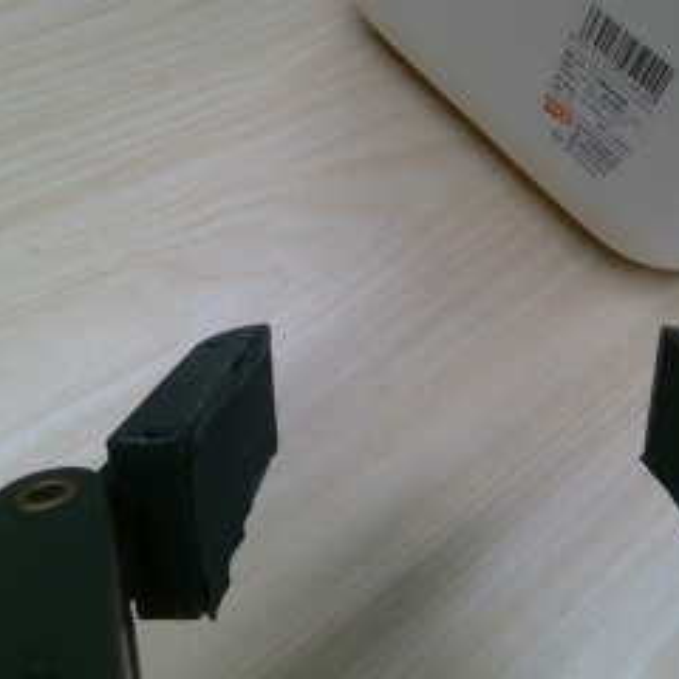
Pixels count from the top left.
<question>Width of the white sticker please. Tell me briefly.</question>
<answer>2.5cm</answer>
<question>what depth is the white sticker at
Tell me briefly.</question>
<answer>Depth: 13.7cm.</answer>
